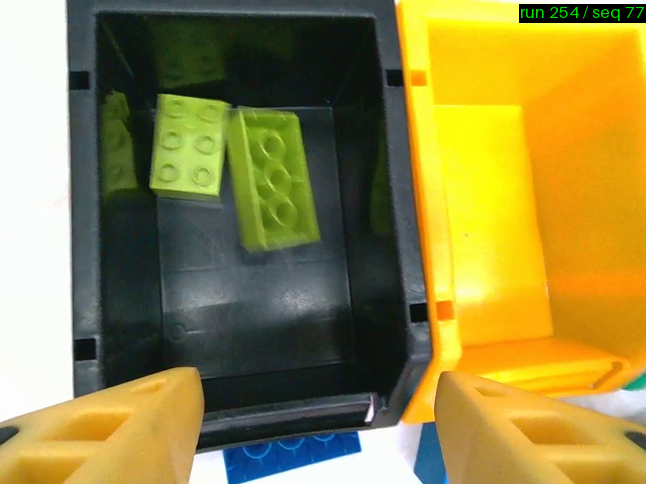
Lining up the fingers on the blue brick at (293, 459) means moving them 12mm to the left and 100mm down.
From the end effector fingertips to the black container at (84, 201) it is 98mm.
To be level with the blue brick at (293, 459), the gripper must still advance 53mm.
